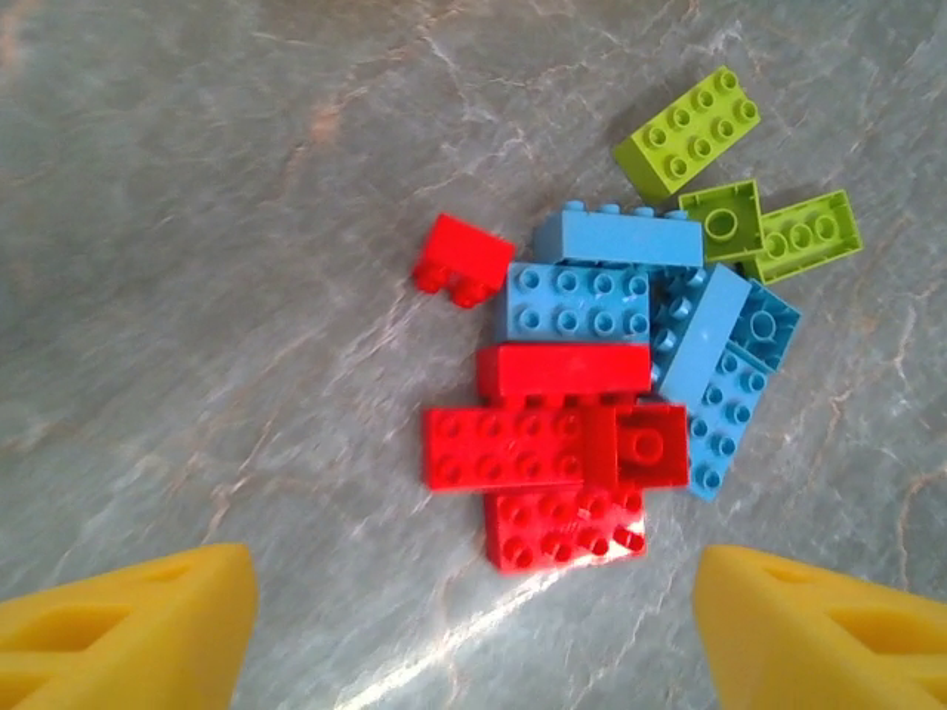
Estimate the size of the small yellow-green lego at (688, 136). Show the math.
Real size ~ 6.7 cm
Endpoints: (631, 180), (744, 94)
Size in the image = sqrt((744 - 631)**2 + (180 - 94)**2) = 142 px
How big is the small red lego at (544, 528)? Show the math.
Real size ~ 6.6 cm
Endpoints: (487, 534), (643, 520)
Size in the image = sqrt((643 - 487)**2 + (534 - 520)**2) = 157 px
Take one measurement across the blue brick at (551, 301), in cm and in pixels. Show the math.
Real size ~ 6.5 cm
Endpoints: (498, 301), (647, 303)
Size in the image = sqrt((647 - 498)**2 + (303 - 301)**2) = 149 px
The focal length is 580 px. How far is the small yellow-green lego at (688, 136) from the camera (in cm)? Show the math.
Depth = focal length * real size / size in the image = 580 * 6.7 / 142 = 27.4 cm
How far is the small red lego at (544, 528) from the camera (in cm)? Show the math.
Depth = focal length * real size / size in the image = 580 * 6.6 / 157 = 24.4 cm
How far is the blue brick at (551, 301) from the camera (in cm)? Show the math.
Depth = focal length * real size / size in the image = 580 * 6.5 / 149 = 25.3 cm
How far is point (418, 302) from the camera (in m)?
0.24
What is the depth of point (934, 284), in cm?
31.5
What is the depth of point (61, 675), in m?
0.06
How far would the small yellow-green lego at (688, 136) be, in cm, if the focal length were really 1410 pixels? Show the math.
Depth = focal length * real size / size in the image = 1410 * 6.7 / 142 = 66.5 cm
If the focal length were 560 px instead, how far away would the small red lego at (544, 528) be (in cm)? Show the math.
Depth = focal length * real size / size in the image = 560 * 6.6 / 157 = 23.5 cm
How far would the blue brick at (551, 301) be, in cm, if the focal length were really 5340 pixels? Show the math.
Depth = focal length * real size / size in the image = 5340 * 6.5 / 149 = 233.0 cm
